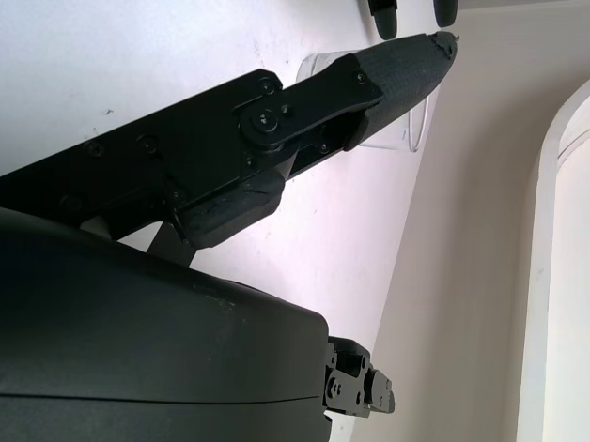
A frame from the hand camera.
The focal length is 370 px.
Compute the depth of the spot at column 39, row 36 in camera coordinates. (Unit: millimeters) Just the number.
116
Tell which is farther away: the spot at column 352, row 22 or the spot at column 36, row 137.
spot at column 352, row 22
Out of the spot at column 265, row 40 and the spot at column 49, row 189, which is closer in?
spot at column 49, row 189
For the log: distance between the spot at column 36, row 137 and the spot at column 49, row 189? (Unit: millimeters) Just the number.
70
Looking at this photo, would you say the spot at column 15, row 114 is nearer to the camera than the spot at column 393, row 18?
Yes.
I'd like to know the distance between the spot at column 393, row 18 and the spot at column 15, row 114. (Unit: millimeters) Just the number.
349
